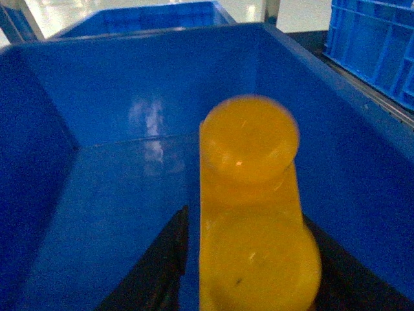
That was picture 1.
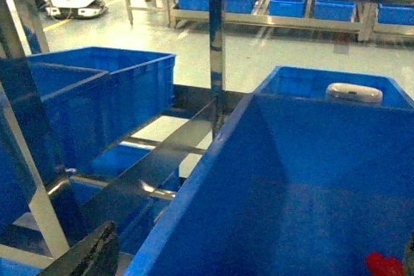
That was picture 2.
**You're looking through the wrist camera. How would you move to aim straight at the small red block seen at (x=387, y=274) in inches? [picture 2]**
7.2 inches right and 10.5 inches down in the gripper frame.

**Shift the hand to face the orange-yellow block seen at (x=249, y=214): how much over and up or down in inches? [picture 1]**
I'd say 0.1 inches right and 0.8 inches up.

